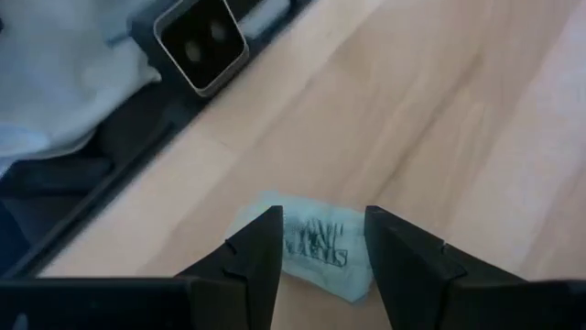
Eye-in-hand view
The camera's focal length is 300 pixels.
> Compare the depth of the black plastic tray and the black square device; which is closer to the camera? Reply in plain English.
The black square device is nearer the lens.
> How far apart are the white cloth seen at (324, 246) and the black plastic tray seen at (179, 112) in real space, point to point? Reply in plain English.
I get 5.0 in.
